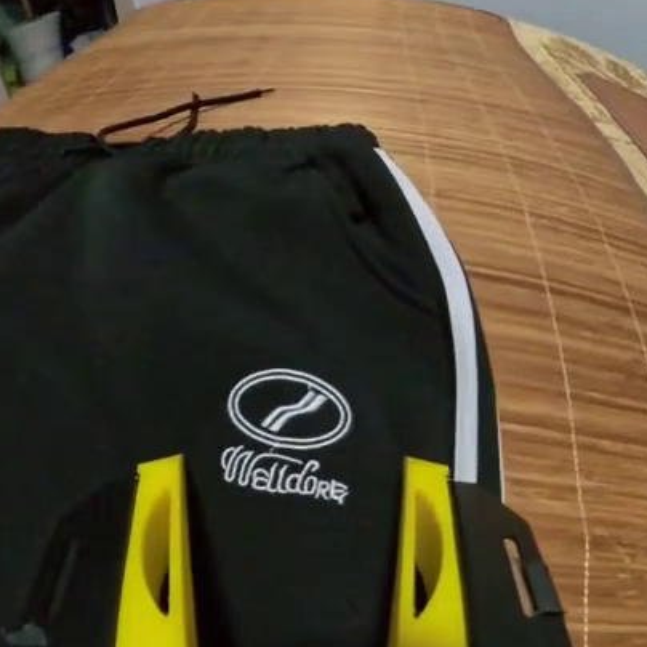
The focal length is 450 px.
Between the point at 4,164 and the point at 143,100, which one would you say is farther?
the point at 143,100

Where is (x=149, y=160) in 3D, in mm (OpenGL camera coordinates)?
(-126, 130, -327)

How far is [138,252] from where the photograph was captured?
258mm

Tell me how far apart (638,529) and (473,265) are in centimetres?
20.3

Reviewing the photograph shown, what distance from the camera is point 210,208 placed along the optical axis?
289mm

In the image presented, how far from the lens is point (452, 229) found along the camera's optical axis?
345mm

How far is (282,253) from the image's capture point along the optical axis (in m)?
0.26

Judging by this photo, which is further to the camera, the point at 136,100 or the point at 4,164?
the point at 136,100

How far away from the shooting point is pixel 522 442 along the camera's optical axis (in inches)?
8.81

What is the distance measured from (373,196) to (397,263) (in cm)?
5.7

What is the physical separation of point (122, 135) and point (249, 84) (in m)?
0.19

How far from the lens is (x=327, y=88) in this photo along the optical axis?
0.55m

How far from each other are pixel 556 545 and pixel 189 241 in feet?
0.86

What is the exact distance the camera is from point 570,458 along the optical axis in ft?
0.72

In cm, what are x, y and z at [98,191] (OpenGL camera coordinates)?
(-15.3, 10.2, -29.8)

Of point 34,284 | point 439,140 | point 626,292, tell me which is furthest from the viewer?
point 439,140

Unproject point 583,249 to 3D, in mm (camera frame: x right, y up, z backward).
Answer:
(213, 75, -350)

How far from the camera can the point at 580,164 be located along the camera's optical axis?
467 millimetres

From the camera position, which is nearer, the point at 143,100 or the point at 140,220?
the point at 140,220

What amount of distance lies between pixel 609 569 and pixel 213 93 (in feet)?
2.02

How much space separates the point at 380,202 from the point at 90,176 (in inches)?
8.24

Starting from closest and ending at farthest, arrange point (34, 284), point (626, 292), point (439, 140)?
point (34, 284) → point (626, 292) → point (439, 140)

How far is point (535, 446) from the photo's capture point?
8.76 inches
